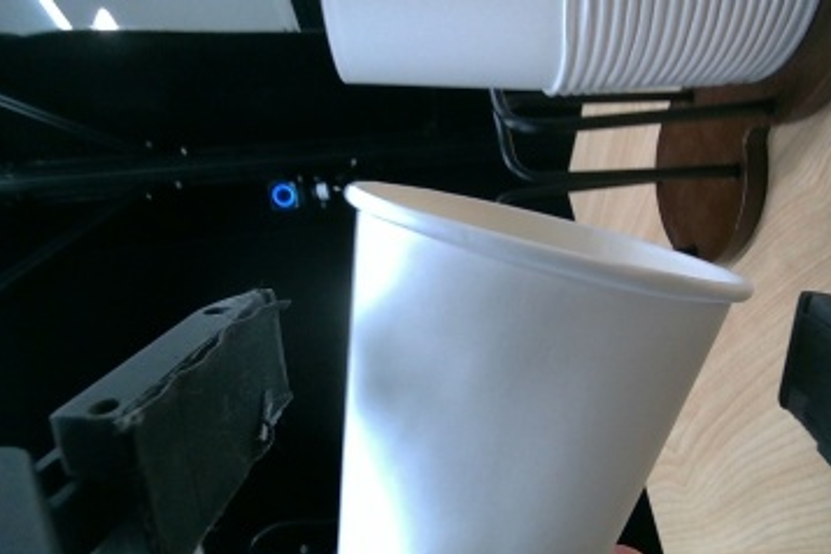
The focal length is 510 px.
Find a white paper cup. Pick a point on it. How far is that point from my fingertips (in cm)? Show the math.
Where the fingertips would meet: at (529, 308), depth ≈ 11.2 cm
White paper cup: at (536, 322), depth ≈ 6.9 cm
Forward = object depth - fingertip depth = 6.9 - 11.2 = -4.3 cm
Right of the fingertips ≈ -0.2 cm
Down from the fingertips ≈ -0.1 cm
Total distance = sqrt(forward^2 + right^2 + down^2) = sqrt((-4.3)^2 + (-0.2)^2 + (-0.1)^2) = 4.3 cm
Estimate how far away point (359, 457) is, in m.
0.093
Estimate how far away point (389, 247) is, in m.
0.075
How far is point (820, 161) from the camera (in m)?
0.213
